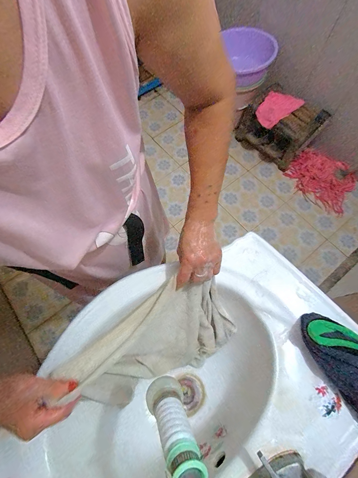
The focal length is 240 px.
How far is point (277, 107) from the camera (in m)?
1.260
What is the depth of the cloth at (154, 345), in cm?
41.7
